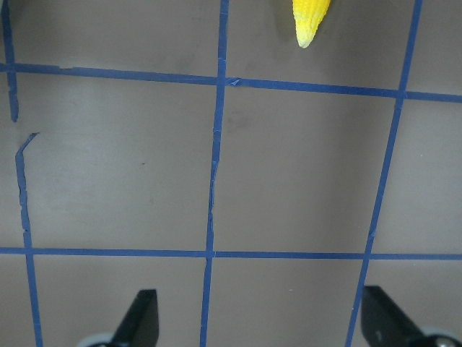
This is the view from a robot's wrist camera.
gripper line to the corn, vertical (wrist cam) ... up: 21.2 cm
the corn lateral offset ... right: 7.1 cm
